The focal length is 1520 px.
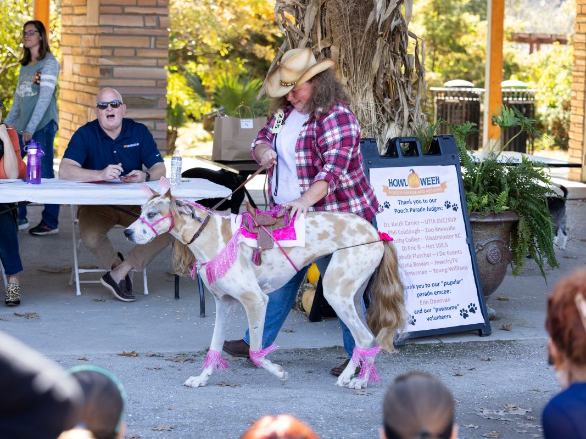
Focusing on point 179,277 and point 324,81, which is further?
point 179,277

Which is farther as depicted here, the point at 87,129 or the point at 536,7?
the point at 536,7

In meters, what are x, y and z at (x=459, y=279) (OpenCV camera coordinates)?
(1.09, 0.39, 9.89)

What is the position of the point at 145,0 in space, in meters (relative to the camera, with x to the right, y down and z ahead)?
(-1.60, -2.37, 16.38)

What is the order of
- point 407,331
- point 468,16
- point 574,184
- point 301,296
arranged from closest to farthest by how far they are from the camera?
point 407,331 < point 301,296 < point 574,184 < point 468,16

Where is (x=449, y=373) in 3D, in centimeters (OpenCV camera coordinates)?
(90, 89, 874)

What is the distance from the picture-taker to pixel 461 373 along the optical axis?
8728 mm

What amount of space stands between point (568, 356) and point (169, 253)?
35.0 ft

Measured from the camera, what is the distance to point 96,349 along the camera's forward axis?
9.26 metres

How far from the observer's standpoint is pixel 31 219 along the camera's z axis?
55.6 ft

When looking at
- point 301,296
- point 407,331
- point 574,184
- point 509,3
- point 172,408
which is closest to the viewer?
point 172,408

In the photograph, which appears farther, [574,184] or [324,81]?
[574,184]

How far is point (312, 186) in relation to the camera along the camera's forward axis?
7961 mm

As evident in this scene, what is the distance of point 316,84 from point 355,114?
255 centimetres

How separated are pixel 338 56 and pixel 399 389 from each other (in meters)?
7.00

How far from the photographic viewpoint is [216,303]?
803 centimetres

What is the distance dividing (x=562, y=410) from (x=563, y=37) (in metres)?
43.4

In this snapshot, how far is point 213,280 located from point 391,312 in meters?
1.01

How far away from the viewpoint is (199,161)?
84.9 feet

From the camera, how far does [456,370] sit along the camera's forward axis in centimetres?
885

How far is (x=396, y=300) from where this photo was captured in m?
8.19

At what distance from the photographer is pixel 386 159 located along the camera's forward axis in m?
9.72

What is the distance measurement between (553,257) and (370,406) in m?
3.18
